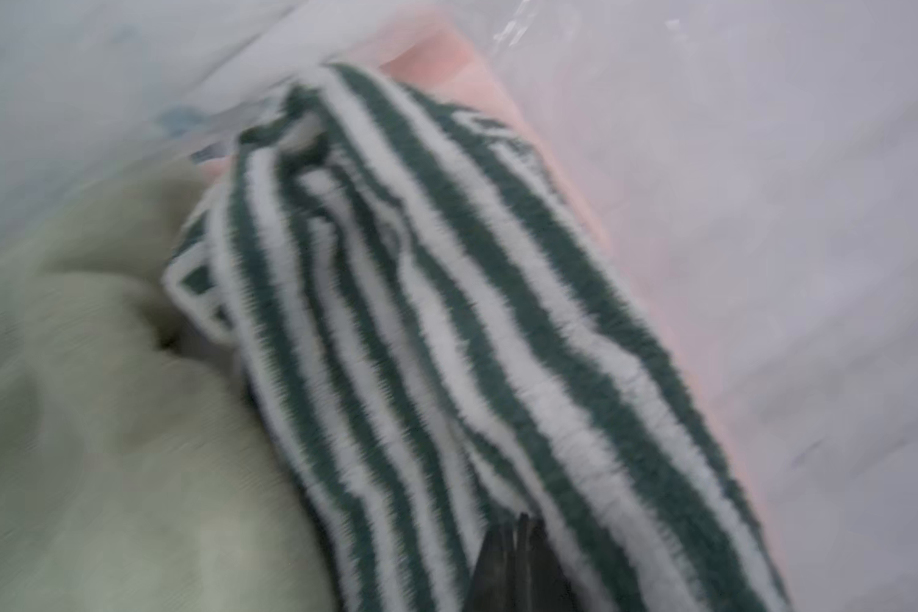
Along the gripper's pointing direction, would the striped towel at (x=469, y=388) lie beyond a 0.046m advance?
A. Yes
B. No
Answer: B. No
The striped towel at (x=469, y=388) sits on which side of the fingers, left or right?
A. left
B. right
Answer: A. left
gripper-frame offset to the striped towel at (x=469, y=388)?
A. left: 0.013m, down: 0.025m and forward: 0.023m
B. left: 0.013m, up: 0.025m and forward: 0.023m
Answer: B. left: 0.013m, up: 0.025m and forward: 0.023m
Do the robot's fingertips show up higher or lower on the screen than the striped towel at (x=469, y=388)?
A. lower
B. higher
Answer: A. lower
